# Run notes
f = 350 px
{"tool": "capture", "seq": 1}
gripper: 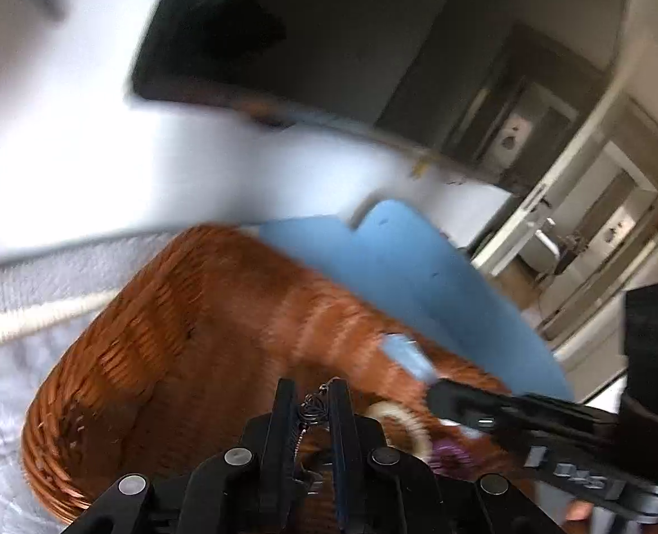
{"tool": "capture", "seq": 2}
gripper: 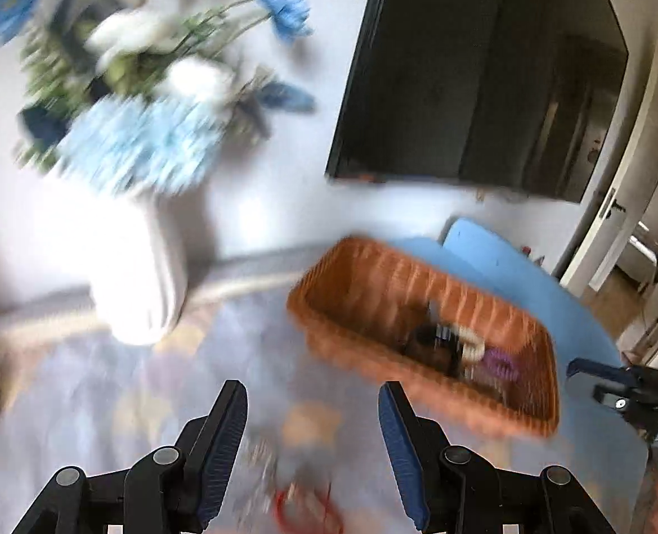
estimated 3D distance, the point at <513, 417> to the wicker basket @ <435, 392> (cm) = 7.7
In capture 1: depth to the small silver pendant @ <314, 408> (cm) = 12.2
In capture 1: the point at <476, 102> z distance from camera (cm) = 23.7
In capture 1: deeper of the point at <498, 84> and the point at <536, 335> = point at <536, 335>
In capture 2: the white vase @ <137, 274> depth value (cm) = 24.8
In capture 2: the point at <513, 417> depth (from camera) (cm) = 24.9
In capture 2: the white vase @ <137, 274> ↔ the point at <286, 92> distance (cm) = 22.4
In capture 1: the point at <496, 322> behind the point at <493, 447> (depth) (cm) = 14.9
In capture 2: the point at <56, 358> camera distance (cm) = 24.5
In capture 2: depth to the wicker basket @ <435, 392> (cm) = 26.8
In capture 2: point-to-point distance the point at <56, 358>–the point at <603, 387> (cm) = 43.4
